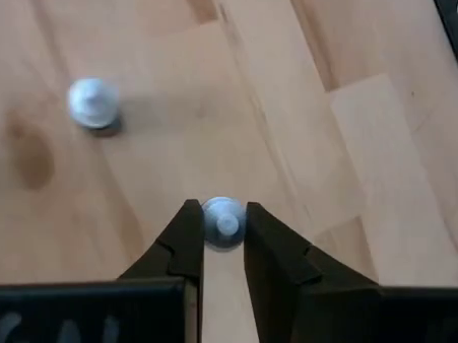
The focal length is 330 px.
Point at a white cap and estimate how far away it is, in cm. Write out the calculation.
Pixel: (92, 94)
Edges: (69, 103), (117, 103)
Span in the image = 117 - 69 = 48 px
Actual span ≈ 1.8 cm
Distance = focal length × actual span / span in the image = 330 × 1.8 / 48 = 12.4 cm
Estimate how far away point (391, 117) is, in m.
0.193
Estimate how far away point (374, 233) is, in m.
0.185
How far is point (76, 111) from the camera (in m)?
0.121
